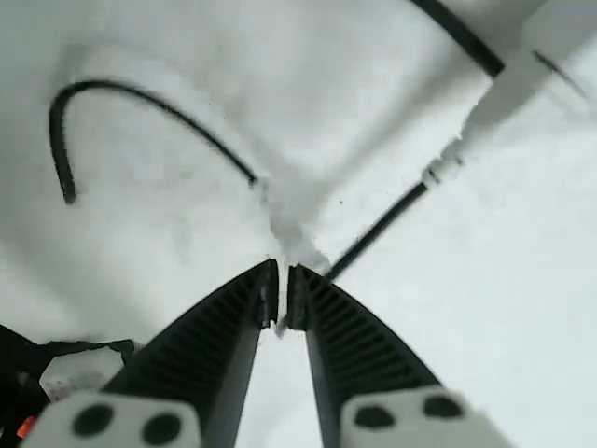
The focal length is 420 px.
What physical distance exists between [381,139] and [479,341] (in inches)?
4.26

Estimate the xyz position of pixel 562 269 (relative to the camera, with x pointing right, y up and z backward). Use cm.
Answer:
(9.3, -1.6, -15.3)

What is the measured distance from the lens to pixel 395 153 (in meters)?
0.134

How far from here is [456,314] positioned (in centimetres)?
17.7

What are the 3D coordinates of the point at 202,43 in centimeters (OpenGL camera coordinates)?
(-3.0, 5.2, -12.2)

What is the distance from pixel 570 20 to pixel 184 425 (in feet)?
0.402

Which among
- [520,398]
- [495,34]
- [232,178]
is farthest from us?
[520,398]

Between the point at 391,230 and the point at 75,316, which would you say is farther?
the point at 75,316

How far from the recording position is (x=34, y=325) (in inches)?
9.48

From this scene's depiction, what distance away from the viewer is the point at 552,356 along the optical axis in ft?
0.604

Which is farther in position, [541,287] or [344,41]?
[541,287]

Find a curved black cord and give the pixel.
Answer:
(222,147)

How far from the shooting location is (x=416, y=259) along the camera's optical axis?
0.162 metres

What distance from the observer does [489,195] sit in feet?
0.455

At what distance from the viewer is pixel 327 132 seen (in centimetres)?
13.4

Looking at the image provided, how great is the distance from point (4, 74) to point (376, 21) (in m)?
0.123

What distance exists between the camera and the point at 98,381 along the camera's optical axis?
0.236 m

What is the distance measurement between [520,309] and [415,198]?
70 mm
